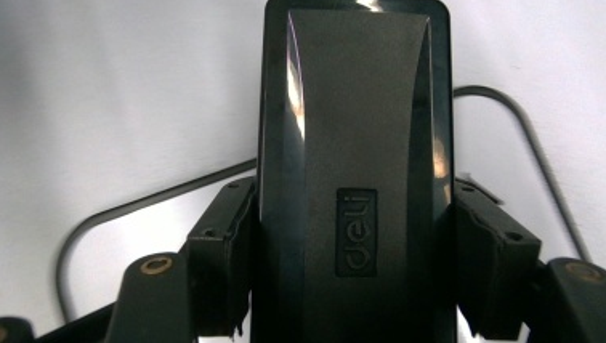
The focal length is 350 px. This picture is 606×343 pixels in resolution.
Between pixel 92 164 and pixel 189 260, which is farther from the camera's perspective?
pixel 92 164

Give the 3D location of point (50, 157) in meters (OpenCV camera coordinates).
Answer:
(-0.083, -0.004, 0.115)

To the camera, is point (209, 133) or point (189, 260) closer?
point (189, 260)

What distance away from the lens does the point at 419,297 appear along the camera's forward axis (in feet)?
0.244

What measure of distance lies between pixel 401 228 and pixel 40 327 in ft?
0.371

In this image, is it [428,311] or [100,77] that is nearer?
[428,311]

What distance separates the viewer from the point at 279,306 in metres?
0.075

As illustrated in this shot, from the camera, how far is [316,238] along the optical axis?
0.248ft

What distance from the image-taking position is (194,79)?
12.1cm

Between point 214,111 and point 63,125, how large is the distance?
0.050 metres

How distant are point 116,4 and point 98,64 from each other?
0.076 feet

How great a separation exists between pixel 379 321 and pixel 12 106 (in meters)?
0.133

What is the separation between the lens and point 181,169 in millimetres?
116

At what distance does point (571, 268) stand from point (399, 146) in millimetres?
38

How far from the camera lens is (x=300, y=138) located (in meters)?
0.078

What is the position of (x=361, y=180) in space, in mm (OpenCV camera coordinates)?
(13, 2, 77)

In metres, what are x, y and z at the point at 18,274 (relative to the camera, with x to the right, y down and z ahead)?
(-0.089, 0.032, 0.110)

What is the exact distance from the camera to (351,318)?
0.074 metres

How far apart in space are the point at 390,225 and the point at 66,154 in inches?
4.18

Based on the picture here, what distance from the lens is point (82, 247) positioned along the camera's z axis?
0.109m

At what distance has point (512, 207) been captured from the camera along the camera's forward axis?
0.116 metres
